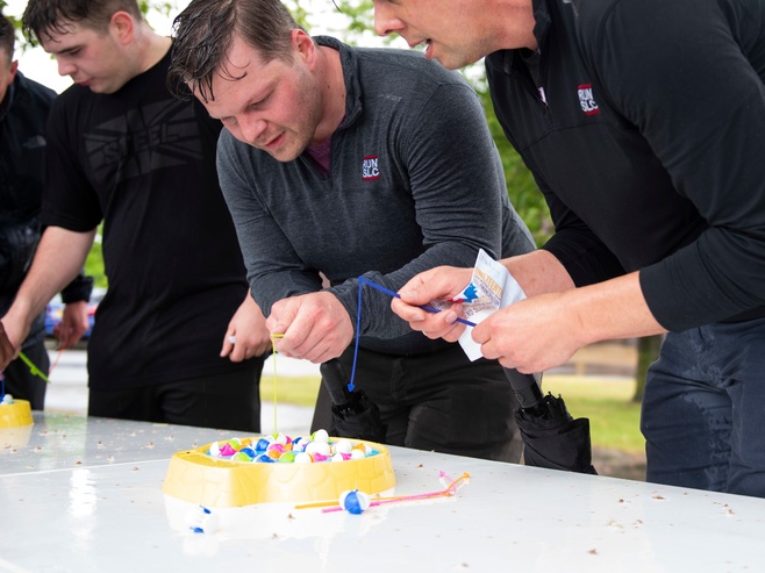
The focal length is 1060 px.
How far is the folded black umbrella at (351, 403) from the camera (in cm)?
265.8
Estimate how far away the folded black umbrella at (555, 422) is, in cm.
229.1
